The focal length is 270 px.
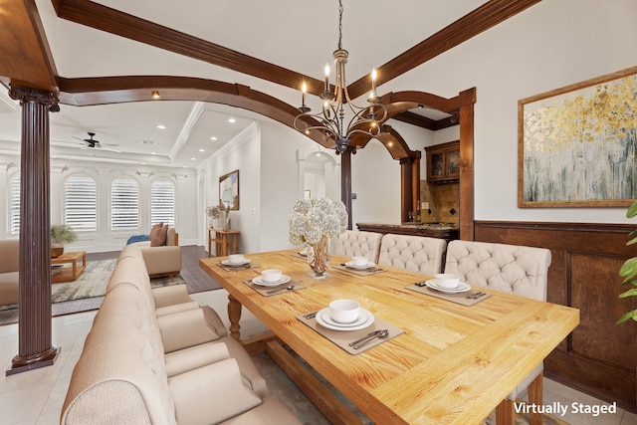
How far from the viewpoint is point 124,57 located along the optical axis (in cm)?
246

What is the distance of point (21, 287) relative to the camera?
202 centimetres

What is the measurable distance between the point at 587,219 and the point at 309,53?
107 inches

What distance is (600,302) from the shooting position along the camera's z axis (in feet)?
5.79

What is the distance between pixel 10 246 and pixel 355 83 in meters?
4.84

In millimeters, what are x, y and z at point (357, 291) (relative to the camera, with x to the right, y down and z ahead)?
(208, 415, 1441)

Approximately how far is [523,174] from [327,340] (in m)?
2.05

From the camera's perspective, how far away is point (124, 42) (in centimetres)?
238

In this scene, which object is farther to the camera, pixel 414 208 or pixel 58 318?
pixel 414 208

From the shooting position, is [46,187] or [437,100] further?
[437,100]

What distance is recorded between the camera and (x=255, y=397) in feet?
3.34

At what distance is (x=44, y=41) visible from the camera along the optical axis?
170 centimetres

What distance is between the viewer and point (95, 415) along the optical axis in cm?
44

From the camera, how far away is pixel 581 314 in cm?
184

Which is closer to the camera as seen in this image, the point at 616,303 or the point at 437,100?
the point at 616,303

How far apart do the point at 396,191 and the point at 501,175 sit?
8.88 ft

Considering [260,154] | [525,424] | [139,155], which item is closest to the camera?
[525,424]

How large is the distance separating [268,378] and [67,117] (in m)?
5.74

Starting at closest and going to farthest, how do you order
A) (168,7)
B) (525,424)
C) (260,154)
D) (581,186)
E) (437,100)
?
(525,424) → (581,186) → (168,7) → (437,100) → (260,154)

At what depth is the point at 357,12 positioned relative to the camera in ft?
7.30

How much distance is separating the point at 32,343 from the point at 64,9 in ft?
8.46

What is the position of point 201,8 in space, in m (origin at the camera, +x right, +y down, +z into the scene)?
(-0.94, -1.64, 2.20)

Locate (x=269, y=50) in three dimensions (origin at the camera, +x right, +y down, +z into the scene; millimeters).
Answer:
(-502, -1653, 2781)
